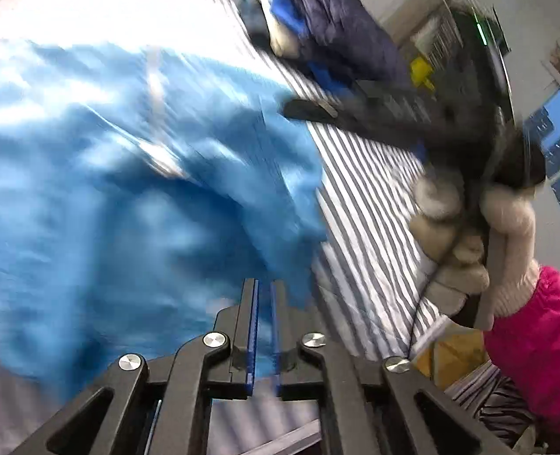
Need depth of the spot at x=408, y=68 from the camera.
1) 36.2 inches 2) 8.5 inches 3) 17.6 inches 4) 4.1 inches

3

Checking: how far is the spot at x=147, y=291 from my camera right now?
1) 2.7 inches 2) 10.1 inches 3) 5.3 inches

3

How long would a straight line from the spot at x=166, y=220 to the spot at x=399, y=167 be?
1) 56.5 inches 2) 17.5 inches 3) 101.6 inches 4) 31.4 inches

2

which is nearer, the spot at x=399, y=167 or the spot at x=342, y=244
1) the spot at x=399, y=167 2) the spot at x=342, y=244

2

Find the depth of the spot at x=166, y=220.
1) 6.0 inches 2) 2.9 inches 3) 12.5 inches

1

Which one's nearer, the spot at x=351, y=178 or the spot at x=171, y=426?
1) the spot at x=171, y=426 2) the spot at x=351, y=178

1

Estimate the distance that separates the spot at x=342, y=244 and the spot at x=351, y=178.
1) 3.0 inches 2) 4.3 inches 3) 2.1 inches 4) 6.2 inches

2

